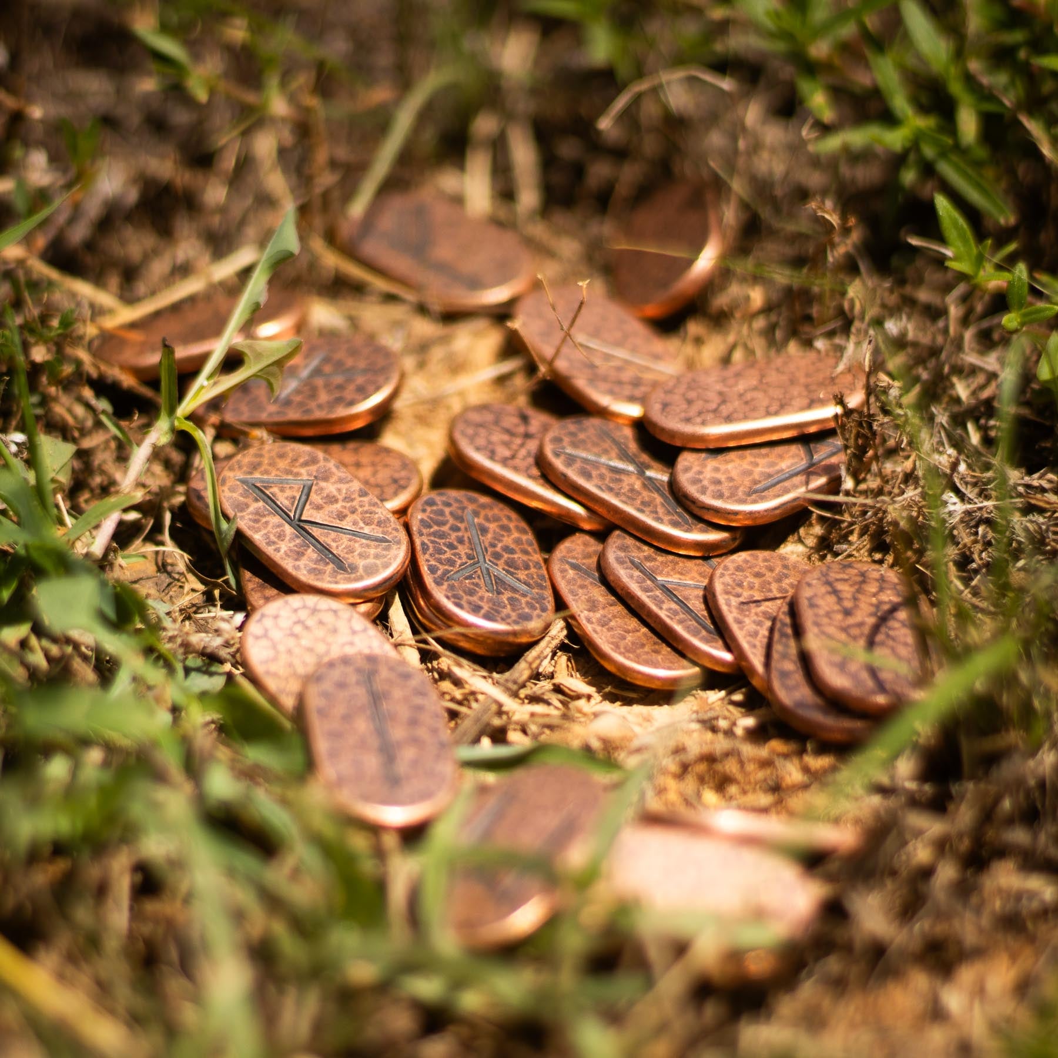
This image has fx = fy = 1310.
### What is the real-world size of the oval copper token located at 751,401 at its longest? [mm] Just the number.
25

